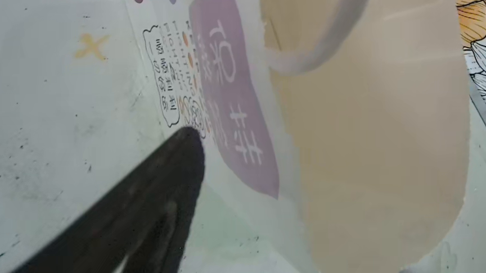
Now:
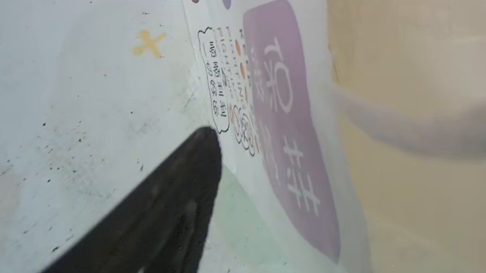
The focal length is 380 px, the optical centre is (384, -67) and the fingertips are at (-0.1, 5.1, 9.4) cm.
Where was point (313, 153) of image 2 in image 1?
[254, 111]
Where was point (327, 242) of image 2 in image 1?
[269, 184]
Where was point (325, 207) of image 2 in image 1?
[266, 155]
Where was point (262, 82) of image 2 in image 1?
[209, 63]
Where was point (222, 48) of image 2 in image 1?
[169, 42]
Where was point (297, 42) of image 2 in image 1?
[237, 20]
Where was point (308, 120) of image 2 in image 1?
[249, 84]
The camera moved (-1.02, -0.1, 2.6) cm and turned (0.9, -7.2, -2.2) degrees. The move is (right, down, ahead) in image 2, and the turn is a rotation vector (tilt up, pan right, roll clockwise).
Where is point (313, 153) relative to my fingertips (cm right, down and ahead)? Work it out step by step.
In image 1: (254, 111)
Lens distortion: small
With the camera's turn undone = (254, 111) rotated by (-0.9, 7.2, 2.2) degrees = (298, 108)
Parallax in y = 108 - 153 = -45 px
Pixels from centre = 108 - (-67) = 175 px
Depth = (focal length * move down - pixels from centre * move ahead) / parallax = (380 * (-0.1) - 175 * 2.6) / (-45) = (-38 - 455) / (-45) = -493 / (-45) = 11.0 cm
Right of the camera ≈ -2.1 cm
Down from the camera ≈ 6.0 cm
Offset = (right, down, depth) - fingertips = (-2.1, 6.0, 11.0) - (-0.1, 5.1, 9.4) = (-2.0, 0.9, 1.6) cm
Would the fingertips close on that exact spot? maybe
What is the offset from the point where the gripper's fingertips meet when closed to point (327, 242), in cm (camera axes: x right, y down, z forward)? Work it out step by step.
In image 1: (269, 184)
Lens distortion: small
With the camera's turn undone = (269, 184) rotated by (-0.9, 7.2, 2.2) degrees = (309, 181)
Parallax in y = 181 - 242 = -61 px
Pixels from centre = 181 - (-67) = 248 px
Depth = (focal length * move down - pixels from centre * move ahead) / parallax = (380 * (-0.1) - 248 * 2.6) / (-61) = (-38 - 644.8) / (-61) = -682.8 / (-61) = 11.2 cm
Right of the camera ≈ -1.7 cm
Down from the camera ≈ 8.5 cm
Offset = (right, down, depth) - fingertips = (-1.7, 8.5, 11.2) - (-0.1, 5.1, 9.4) = (-1.6, 3.4, 1.8) cm
Would the fingertips close on that exact spot? no
